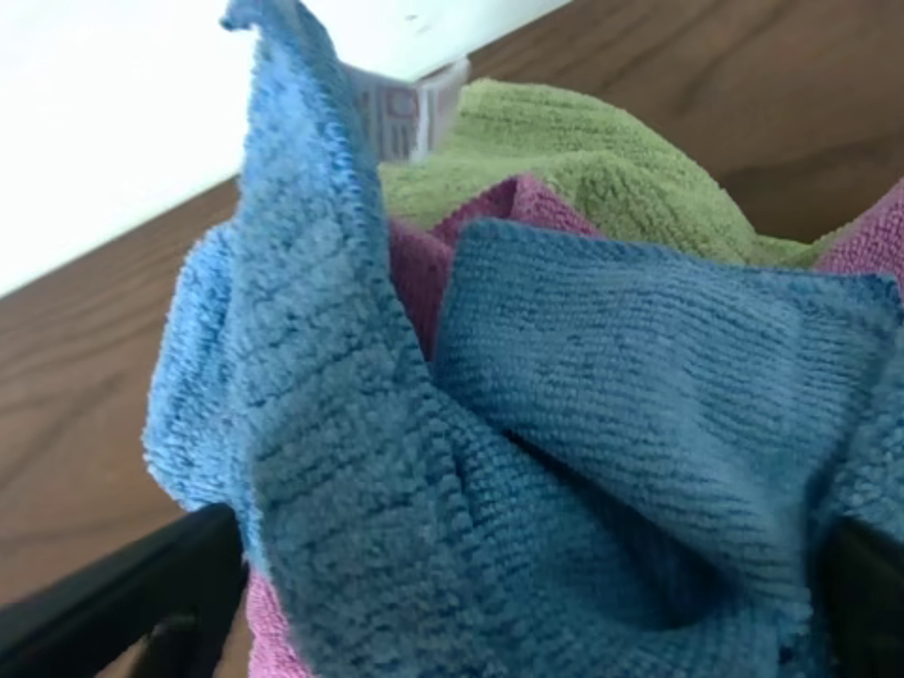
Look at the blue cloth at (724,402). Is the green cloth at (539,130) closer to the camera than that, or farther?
Farther.
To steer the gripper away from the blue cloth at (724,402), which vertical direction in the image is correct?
Down.
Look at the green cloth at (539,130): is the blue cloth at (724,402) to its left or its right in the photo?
Right.
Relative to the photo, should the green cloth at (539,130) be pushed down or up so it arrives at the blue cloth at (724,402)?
Down.
